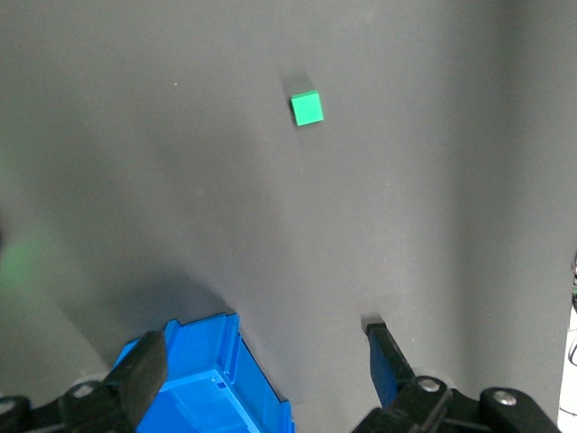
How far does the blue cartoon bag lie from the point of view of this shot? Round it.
I can't tell, because I don't see any blue cartoon bag.
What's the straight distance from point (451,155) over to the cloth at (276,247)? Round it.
I'd need a view that shows the cloth, and this one doesn't.
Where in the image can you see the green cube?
(306,109)
